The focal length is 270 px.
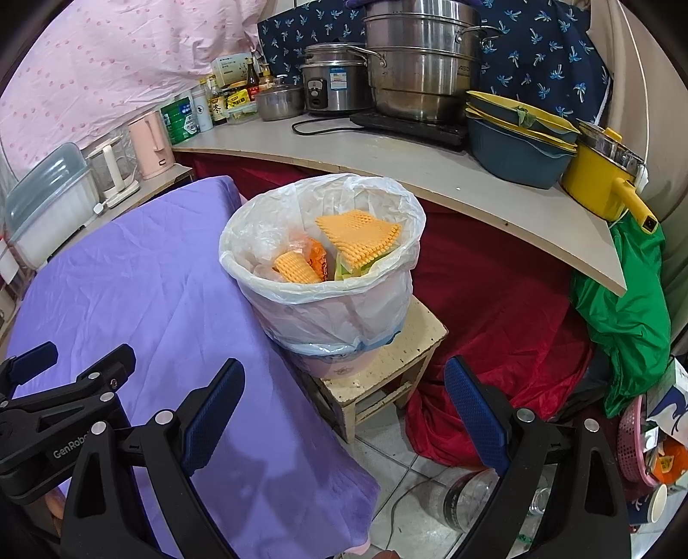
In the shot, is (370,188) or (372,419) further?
(372,419)

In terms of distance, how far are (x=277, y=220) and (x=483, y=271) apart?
1.294ft

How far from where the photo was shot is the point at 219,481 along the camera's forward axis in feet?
0.503

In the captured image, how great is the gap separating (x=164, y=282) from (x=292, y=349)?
0.201 metres

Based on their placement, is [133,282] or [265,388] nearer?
[265,388]

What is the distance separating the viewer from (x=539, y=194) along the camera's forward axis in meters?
0.364

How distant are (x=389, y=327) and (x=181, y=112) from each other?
1.098 m

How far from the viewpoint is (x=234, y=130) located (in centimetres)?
74.9

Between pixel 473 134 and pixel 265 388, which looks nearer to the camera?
pixel 265 388

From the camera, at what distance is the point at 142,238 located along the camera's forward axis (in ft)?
1.257

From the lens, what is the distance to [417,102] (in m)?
0.455

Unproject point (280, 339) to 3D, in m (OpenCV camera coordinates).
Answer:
(-0.084, 0.065, 0.330)

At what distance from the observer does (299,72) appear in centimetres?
94.0

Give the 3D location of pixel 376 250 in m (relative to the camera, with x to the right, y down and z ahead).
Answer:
(0.030, -0.038, 0.265)

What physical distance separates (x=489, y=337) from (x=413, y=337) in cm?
19.7

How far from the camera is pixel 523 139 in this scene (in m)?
0.303

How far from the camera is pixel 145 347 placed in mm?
235
